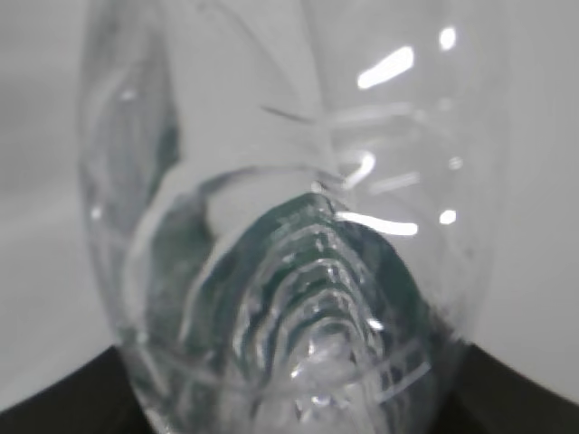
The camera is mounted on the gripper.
the point at 25,158 camera range: 20.4 cm
estimated 3D distance, the point at 23,284 to the point at 12,397: 4.7 cm
camera depth of the point at 22,48: 20.6 cm
depth to the point at 35,373: 19.9 cm
Euclidean the point at 25,158–the point at 35,373: 9.7 cm
sensor-to-point at 12,397 distance: 18.9 cm
the point at 22,48 ↔ the point at 34,212 distance: 7.6 cm
depth reading for the point at 34,212: 20.6 cm
